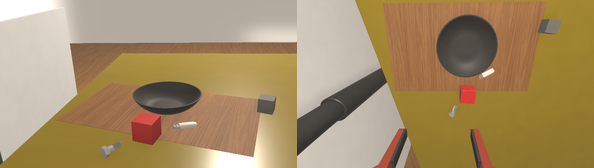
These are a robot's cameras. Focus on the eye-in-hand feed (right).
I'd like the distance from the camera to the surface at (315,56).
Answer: The camera is 19.5 inches from the surface at (315,56).
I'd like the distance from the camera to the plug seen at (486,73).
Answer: The camera is 17.2 inches from the plug seen at (486,73).
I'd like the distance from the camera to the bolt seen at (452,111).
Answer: The camera is 18.9 inches from the bolt seen at (452,111).
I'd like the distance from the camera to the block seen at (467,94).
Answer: The camera is 16.7 inches from the block seen at (467,94).
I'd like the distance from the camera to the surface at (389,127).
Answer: The camera is 34.5 inches from the surface at (389,127).
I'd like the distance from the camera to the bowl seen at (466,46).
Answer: The camera is 16.3 inches from the bowl seen at (466,46).
